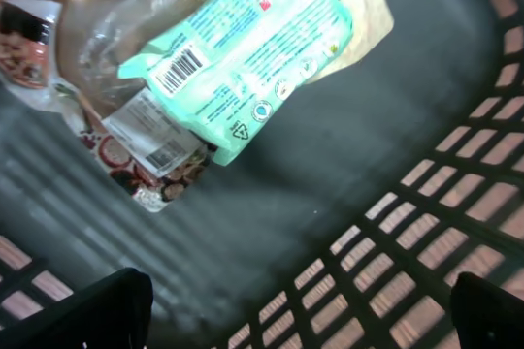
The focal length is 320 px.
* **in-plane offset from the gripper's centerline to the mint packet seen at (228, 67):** 37 millimetres to the left, 49 millimetres up
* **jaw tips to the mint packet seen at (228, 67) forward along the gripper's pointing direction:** 112 millimetres
